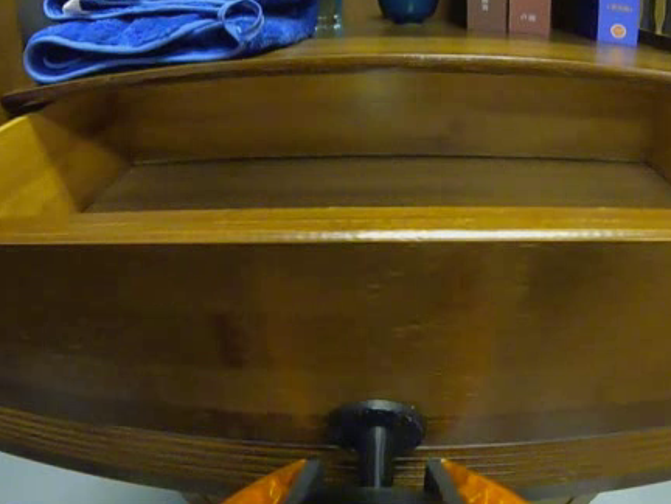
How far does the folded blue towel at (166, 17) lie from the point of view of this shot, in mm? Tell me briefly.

267 millimeters, roughly.

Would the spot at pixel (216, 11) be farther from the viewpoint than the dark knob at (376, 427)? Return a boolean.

True

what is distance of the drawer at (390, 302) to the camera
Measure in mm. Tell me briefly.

I'd say 116 millimeters.

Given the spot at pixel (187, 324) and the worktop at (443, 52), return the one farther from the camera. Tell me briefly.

That's the worktop at (443, 52).

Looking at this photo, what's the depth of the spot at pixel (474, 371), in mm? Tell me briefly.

Roughly 125 millimeters.

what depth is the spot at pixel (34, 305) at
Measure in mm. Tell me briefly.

It's 130 millimeters away.

